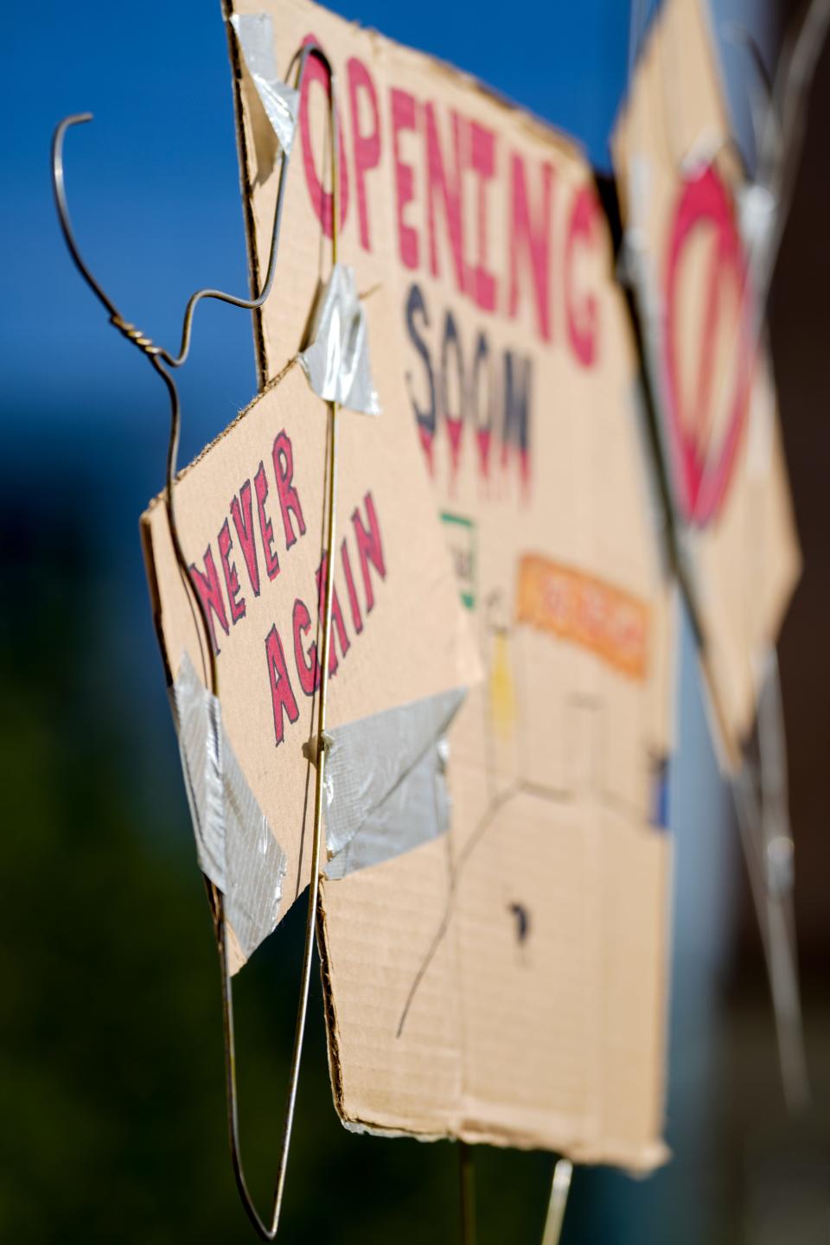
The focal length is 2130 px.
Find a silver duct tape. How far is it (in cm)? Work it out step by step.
Pixel: (226, 815)
Opposite edges: (184, 654), (261, 940)
Span in the image = √((261 - 184)² + (940 - 654)²) = 296 px
Real span ≈ 9.9 cm
Depth = focal length · real span / span in the image = 2130 · 9.9 / 296 = 71.2 cm
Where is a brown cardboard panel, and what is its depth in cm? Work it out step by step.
Pixel: (281, 597)
Opposite edges: (291, 902), (296, 368)
Span in the image = √((296 - 291)² + (902 - 368)²) = 534 px
Real span ≈ 18.8 cm
Depth = focal length · real span / span in the image = 2130 · 18.8 / 534 = 75.0 cm
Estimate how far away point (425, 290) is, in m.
0.91
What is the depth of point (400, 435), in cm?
83.4
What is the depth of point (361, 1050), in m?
0.77
